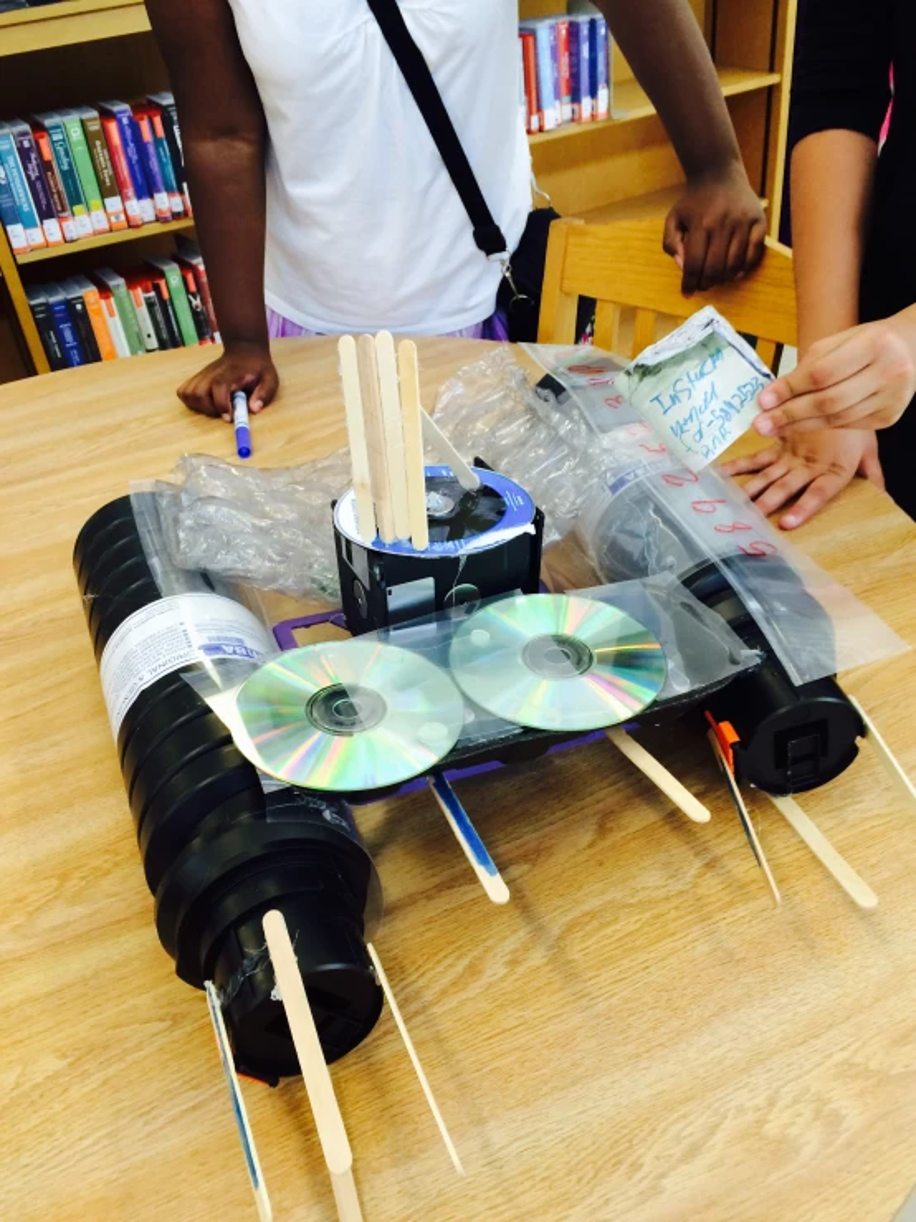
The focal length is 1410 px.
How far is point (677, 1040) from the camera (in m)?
0.71
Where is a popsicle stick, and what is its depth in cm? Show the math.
Location: (414, 1057)
Edges: (367, 943), (462, 1174)
Size in pixels = √((462 − 367)² + (1174 − 943)²) = 250 px
Real size ≈ 12.4 cm
Distance = focal length × real size ÷ size in pixels = 1410 × 12.4 ÷ 250 = 69.9 cm
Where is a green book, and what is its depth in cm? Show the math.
Location: (66, 172)
Edges: (48, 111), (88, 237)
Size in pixels = √((88 − 48)² + (237 − 111)²) = 132 px
Real size ≈ 20.0 cm
Distance = focal length × real size ÷ size in pixels = 1410 × 20.0 ÷ 132 = 213.6 cm
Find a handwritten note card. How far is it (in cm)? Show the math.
Location: (696, 387)
Edges: (678, 460), (720, 315)
Size in pixels = √((720 − 678)² + (460 − 315)²) = 151 px
Real size ≈ 10.1 cm
Distance = focal length × real size ÷ size in pixels = 1410 × 10.1 ÷ 151 = 94.3 cm
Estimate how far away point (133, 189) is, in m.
2.21
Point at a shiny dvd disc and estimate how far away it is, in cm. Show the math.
Location: (348, 716)
Edges: (237, 721), (463, 711)
Size in pixels = √((463 − 237)² + (721 − 711)²) = 226 px
Real size ≈ 12.2 cm
Distance = focal length × real size ÷ size in pixels = 1410 × 12.2 ÷ 226 = 76.1 cm
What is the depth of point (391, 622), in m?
0.83
